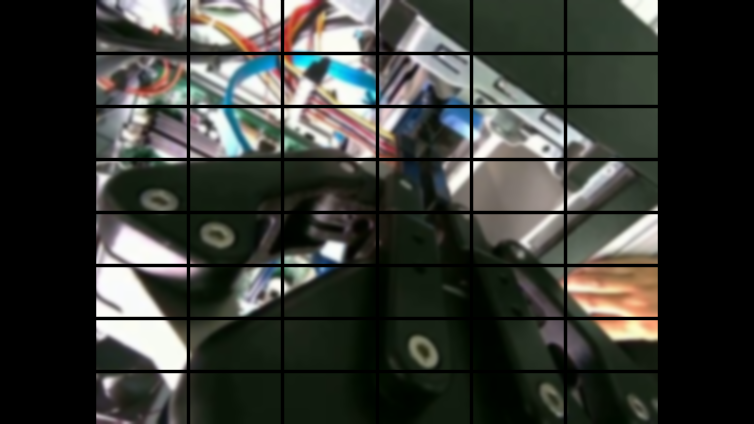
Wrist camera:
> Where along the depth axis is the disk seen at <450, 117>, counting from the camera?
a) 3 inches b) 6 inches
b) 6 inches
